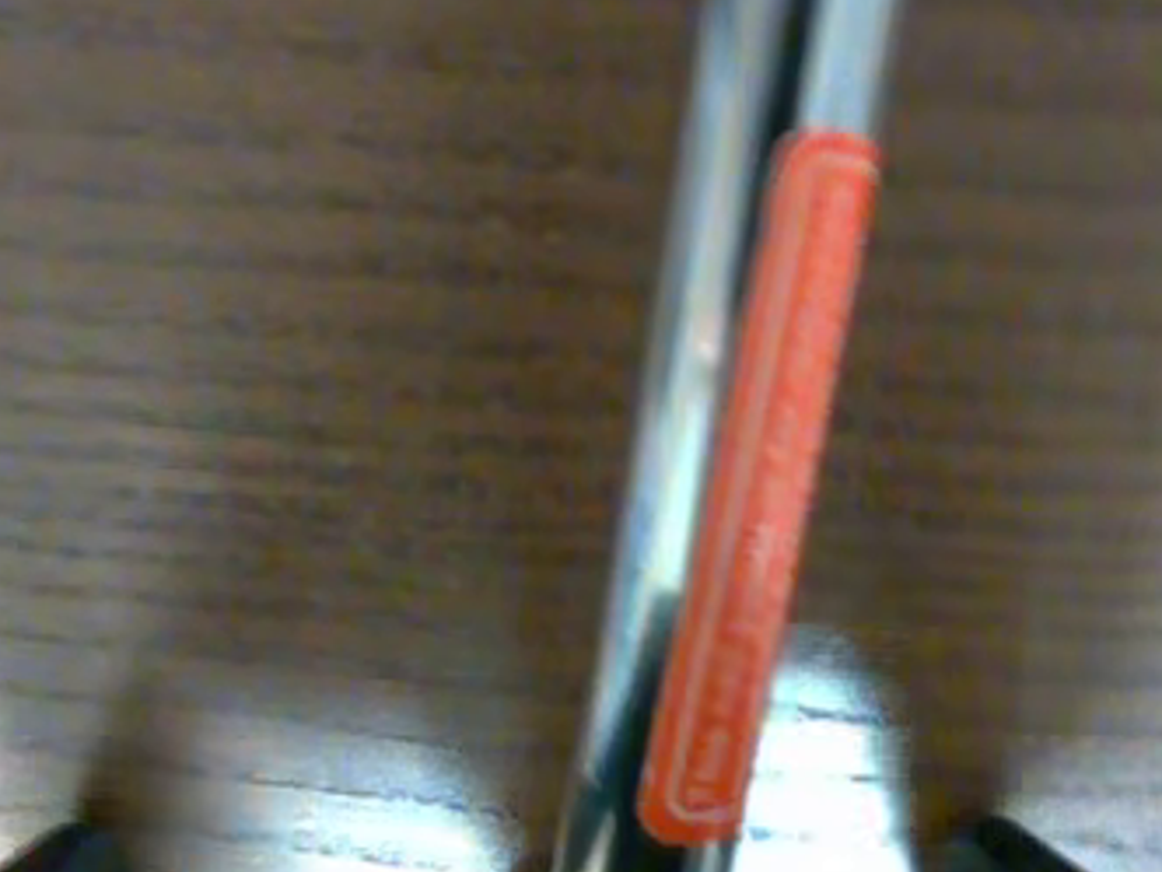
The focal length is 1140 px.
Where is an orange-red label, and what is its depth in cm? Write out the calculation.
Position in the image: (771, 428)
Opposite edges: (683, 843), (835, 134)
Apparent size = √((835 − 683)² + (843 − 134)²) = 725 px
Actual size ≈ 3.3 cm
Depth = focal length × actual size / apparent size = 1140 × 3.3 / 725 = 5.2 cm
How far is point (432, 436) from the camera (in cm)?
8.3
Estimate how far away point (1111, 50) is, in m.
0.07
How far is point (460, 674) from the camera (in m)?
0.09
